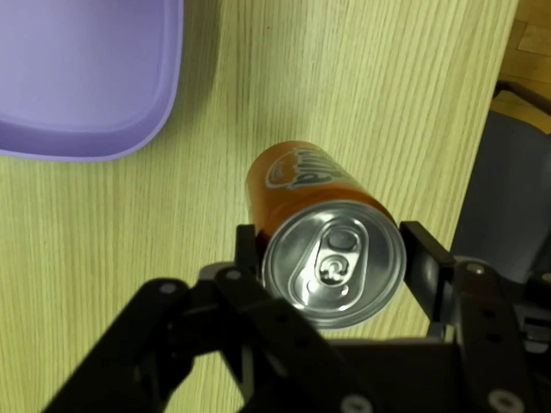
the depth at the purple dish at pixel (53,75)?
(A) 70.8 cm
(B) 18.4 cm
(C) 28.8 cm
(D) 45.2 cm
C
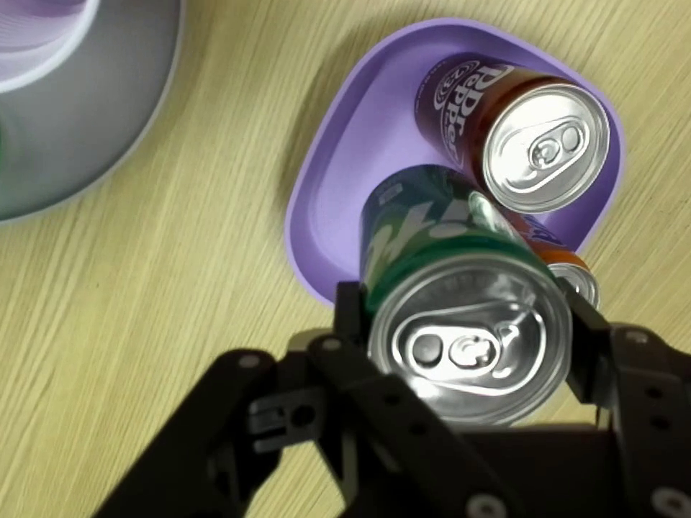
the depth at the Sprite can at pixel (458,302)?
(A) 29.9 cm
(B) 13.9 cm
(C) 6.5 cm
B
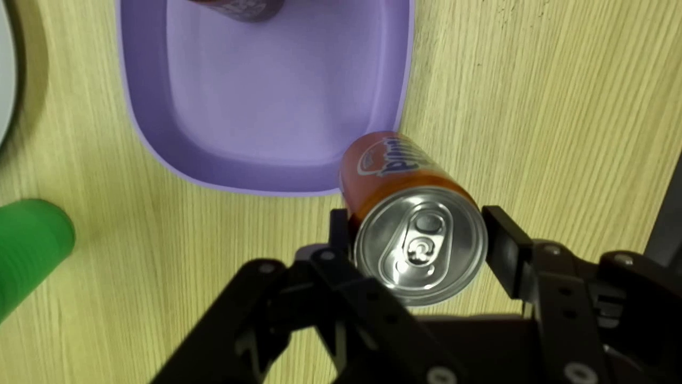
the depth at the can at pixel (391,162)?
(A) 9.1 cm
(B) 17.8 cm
B
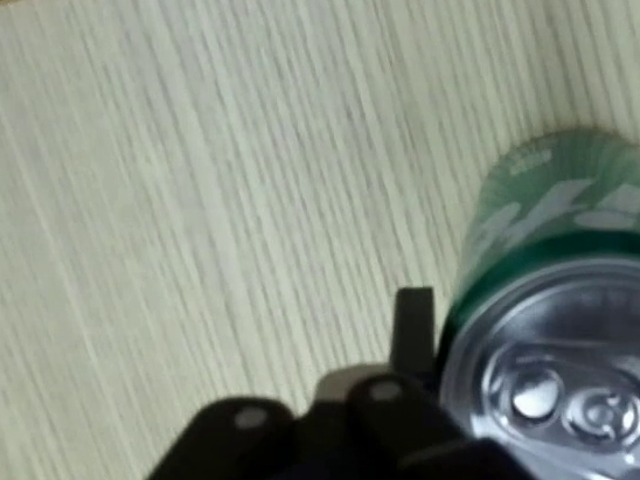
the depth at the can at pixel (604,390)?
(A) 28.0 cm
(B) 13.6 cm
B
